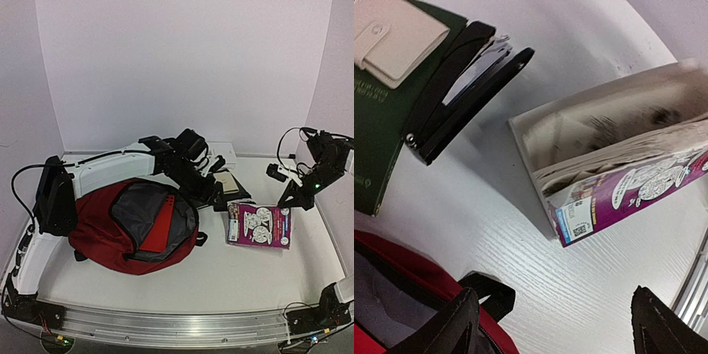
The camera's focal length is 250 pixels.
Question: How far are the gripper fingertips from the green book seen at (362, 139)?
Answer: Around 7.8 inches

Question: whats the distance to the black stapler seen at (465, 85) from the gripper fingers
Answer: Around 7.6 inches

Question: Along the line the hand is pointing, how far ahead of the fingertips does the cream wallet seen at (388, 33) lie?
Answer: Around 5.6 inches

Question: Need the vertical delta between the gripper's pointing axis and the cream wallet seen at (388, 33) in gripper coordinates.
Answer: Up: 5.1 inches

